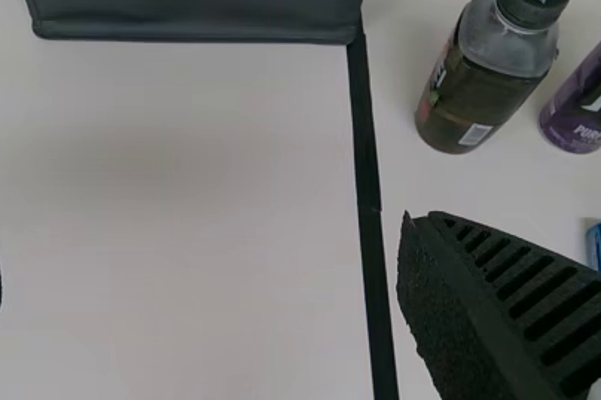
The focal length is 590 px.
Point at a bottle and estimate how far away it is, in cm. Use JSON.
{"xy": [499, 52], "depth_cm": 38.2}
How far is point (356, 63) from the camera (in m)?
0.533
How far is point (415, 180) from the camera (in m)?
0.484
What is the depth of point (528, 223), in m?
0.469
